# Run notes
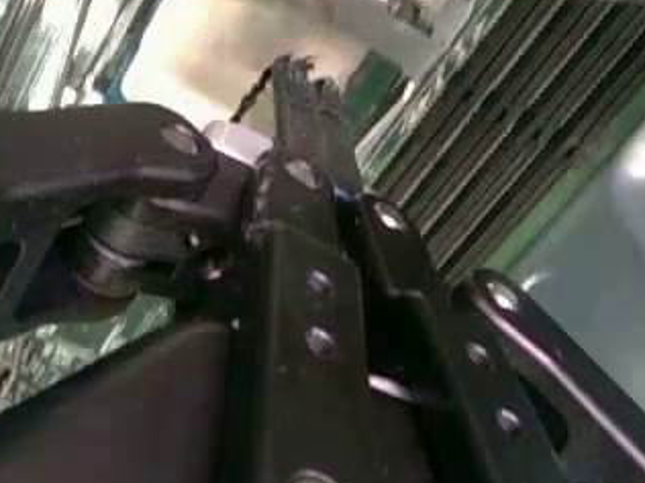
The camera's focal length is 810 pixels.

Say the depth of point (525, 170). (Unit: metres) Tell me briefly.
It's about 0.20 m away.

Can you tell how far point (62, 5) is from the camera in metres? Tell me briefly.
The depth is 0.16 m.

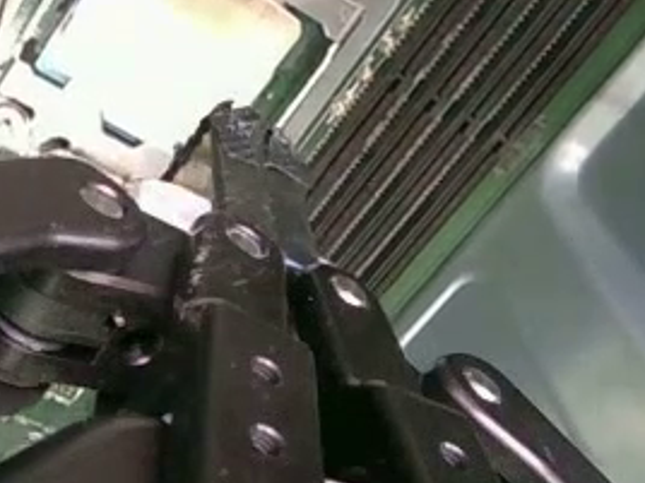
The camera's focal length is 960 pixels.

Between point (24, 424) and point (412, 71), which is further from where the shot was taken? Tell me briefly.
Point (24, 424), I'd say.

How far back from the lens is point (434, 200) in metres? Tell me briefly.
Close to 0.24 m.

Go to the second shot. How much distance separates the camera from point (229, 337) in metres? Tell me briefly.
Somewhere near 0.09 m.

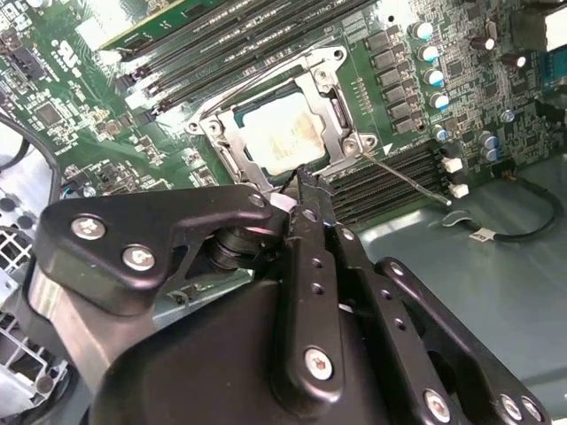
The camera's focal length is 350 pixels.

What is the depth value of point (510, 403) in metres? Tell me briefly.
Maybe 0.08 m.

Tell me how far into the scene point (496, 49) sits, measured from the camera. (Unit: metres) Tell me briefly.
Roughly 0.19 m.

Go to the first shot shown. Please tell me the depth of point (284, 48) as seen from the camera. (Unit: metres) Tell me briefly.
Estimated at 0.17 m.

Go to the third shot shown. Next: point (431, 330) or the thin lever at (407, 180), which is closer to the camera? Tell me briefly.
Point (431, 330), it seems.

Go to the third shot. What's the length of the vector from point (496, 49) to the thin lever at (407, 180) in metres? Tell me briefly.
Roughly 0.09 m in a straight line.

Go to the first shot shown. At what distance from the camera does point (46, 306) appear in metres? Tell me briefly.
Approximately 0.10 m.

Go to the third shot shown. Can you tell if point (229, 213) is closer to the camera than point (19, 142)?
yes

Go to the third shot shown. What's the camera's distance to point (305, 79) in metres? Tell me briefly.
0.19 m.

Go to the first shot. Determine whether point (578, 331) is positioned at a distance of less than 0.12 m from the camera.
no

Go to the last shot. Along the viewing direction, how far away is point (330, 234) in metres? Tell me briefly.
That's 0.12 m.

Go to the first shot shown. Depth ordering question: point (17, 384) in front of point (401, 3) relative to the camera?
no

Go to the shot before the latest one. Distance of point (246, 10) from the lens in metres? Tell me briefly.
The depth is 0.20 m.

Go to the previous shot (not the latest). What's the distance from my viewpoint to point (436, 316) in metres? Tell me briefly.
Approximately 0.25 m.

